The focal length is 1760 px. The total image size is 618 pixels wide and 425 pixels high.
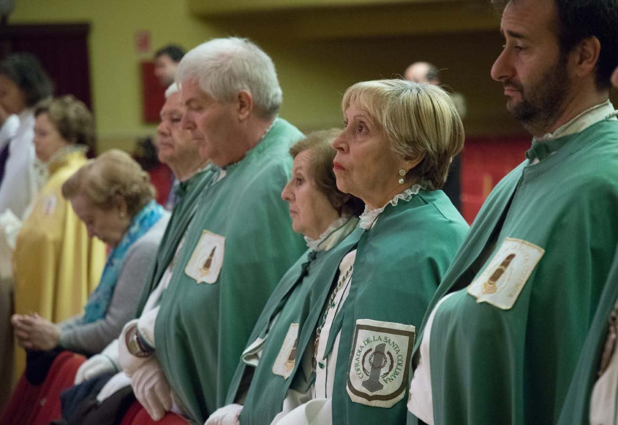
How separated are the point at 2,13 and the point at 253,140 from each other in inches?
558

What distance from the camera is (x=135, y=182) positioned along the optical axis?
25.8 ft

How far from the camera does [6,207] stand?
437 inches

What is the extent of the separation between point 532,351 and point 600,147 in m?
0.41

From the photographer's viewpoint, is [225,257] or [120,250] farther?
[120,250]

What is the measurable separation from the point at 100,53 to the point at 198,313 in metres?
18.6

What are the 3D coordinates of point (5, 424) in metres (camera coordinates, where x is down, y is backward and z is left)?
(0.95, -7.91, 1.36)

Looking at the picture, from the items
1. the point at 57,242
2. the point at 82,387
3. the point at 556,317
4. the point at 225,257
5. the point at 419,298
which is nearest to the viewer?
the point at 556,317

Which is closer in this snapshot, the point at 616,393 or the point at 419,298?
the point at 616,393

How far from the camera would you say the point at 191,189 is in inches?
281

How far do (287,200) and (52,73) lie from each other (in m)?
19.4

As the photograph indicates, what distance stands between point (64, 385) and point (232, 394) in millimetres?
2329

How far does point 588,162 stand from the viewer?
10.8ft

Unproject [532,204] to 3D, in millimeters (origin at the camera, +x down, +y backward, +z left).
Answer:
(-16, -3430, -436)

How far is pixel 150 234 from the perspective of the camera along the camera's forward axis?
767 cm

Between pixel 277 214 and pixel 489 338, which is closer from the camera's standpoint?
pixel 489 338

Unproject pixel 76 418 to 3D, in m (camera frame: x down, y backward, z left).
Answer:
(0.76, -6.54, 0.86)

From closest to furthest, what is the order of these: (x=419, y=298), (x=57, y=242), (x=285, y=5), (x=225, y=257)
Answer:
(x=419, y=298) < (x=225, y=257) < (x=57, y=242) < (x=285, y=5)

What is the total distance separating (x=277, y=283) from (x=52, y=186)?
421 cm

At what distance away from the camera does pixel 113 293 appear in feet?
25.3

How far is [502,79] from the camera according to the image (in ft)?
11.7

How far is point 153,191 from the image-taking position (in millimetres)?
7969

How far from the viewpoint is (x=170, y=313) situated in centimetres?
598
